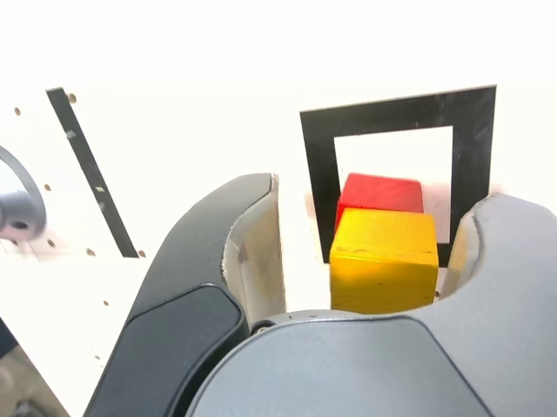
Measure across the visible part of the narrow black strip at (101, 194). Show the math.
Real span ≈ 14.8 cm
Opposite edges: (53, 88), (130, 256)
Span in pixels = sqrt((130 - 53)^2 + (256 - 88)^2) = 185 px
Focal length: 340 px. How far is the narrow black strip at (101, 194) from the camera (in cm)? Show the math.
Depth = focal length * real span / span in pixels = 340 * 14.8 / 185 = 27.2 cm
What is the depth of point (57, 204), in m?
0.308
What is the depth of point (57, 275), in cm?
36.5
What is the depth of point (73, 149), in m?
0.268
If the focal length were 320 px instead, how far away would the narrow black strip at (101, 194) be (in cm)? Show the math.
Depth = focal length * real span / span in pixels = 320 * 14.8 / 185 = 25.6 cm
